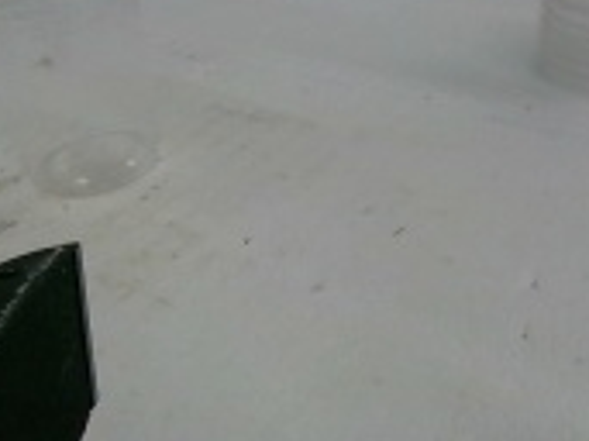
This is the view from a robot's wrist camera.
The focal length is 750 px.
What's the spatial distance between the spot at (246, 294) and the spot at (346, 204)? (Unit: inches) About 1.9 inches, straight-line.
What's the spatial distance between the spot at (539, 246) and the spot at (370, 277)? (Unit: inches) About 1.8 inches, straight-line.
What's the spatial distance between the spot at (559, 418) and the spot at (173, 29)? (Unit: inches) About 11.4 inches, straight-line.
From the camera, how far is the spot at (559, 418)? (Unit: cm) 15.4 centimeters, roughly.
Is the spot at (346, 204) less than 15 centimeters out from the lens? no
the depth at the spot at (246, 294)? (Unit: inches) 7.8 inches or so.
